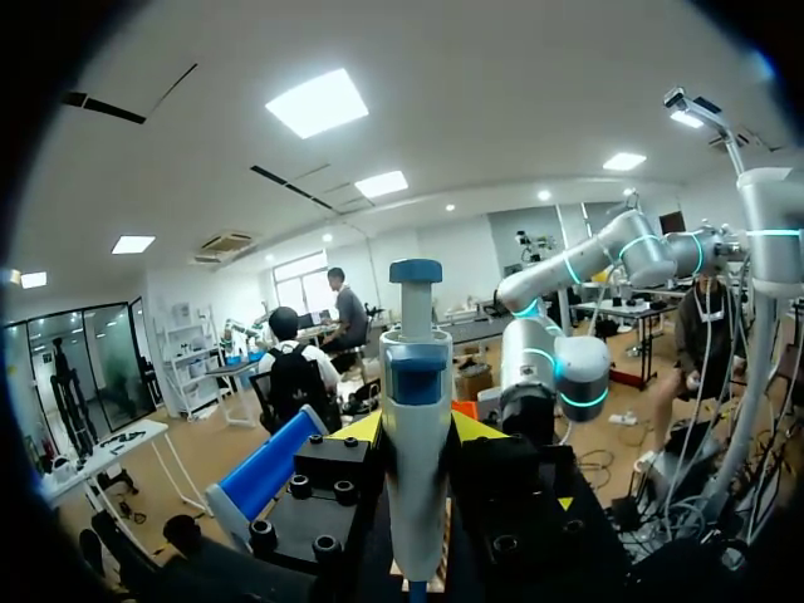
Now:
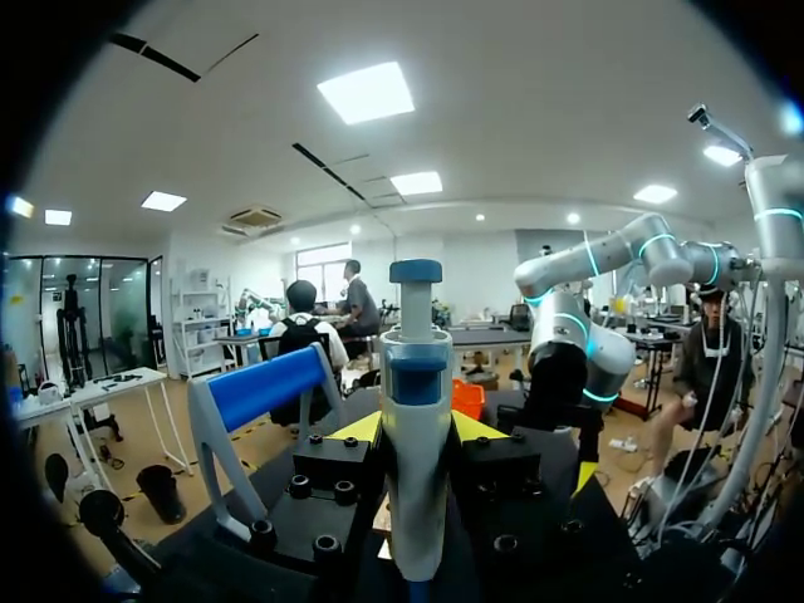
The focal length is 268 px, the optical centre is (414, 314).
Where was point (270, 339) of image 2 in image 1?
[260, 375]
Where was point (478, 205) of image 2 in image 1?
[447, 196]
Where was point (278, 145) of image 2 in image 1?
[236, 170]
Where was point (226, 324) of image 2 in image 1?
[215, 354]
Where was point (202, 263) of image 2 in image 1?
[181, 296]
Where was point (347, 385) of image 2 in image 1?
[344, 398]
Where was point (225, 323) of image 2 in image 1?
[214, 353]
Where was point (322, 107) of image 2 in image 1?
[274, 126]
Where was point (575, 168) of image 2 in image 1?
[541, 147]
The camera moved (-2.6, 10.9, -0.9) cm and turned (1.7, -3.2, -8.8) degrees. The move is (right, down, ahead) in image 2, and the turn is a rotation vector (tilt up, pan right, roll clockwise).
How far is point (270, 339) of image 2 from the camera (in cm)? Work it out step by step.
In image 1: (260, 375)
Lens distortion: too large to triangulate
Depth ~ 130.9 cm
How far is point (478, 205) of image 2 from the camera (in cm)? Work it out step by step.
In image 1: (447, 196)
Lens distortion: too large to triangulate
Depth ~ 386.0 cm
